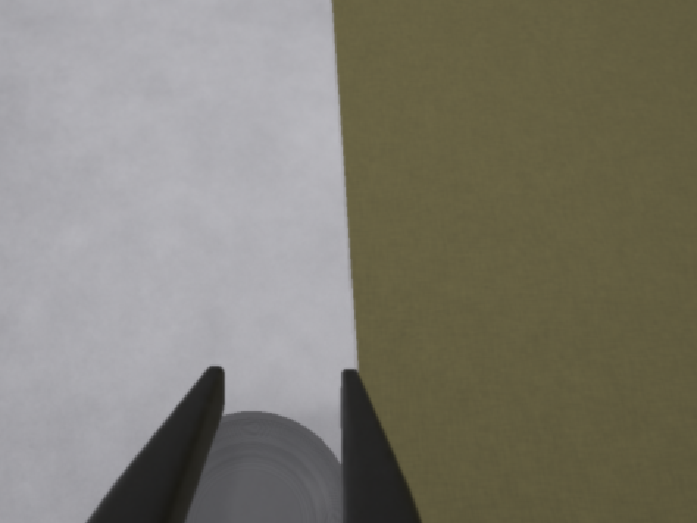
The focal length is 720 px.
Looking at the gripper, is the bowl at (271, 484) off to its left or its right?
left
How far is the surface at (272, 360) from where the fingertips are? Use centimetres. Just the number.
20.1
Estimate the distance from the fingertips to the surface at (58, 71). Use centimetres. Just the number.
35.3
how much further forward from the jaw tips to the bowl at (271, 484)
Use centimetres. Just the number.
14.3
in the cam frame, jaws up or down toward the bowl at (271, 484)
down
